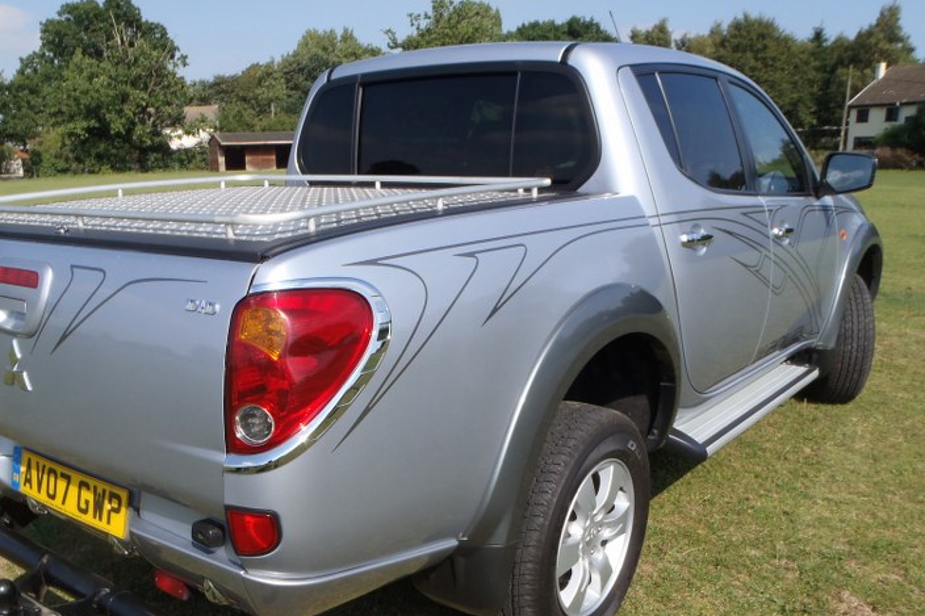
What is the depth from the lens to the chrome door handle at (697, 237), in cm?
274.0
